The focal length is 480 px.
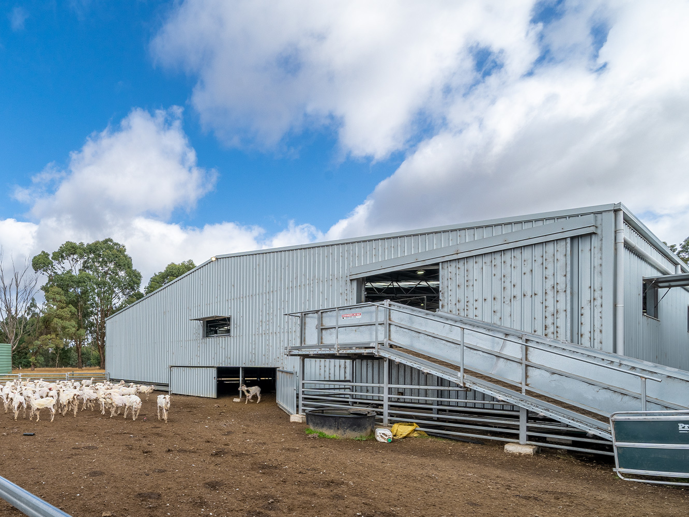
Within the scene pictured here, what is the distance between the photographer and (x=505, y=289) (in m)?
13.4

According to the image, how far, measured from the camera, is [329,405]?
15.4 meters

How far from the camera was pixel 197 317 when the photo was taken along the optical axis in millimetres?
25736

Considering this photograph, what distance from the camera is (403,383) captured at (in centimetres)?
1486

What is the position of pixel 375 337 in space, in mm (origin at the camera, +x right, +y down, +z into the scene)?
(823, 2096, 12699)

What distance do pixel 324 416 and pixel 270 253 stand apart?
34.2 ft

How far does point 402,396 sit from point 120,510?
8.37 meters

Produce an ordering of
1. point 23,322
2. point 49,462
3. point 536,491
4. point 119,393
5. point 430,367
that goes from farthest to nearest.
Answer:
point 23,322
point 119,393
point 430,367
point 49,462
point 536,491

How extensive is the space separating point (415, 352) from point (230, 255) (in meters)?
13.9

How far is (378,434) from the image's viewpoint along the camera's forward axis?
39.5 feet

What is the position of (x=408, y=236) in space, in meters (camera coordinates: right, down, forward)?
(2.12, -0.72, 16.02)

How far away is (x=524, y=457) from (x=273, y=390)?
20.1m

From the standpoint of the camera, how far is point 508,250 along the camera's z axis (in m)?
13.4

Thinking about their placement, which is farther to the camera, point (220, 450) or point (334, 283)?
point (334, 283)

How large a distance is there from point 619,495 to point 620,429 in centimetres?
120

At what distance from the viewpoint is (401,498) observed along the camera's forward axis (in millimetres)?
7216

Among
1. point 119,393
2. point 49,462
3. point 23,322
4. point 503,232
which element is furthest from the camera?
point 23,322

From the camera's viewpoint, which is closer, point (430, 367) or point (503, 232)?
point (430, 367)

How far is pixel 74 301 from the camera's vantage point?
59754 millimetres

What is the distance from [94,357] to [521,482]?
72027 millimetres

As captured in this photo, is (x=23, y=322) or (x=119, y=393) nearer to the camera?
(x=119, y=393)

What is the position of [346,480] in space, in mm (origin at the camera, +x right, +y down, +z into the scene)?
(39, 3761, 8163)

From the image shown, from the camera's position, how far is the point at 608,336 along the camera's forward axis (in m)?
11.6
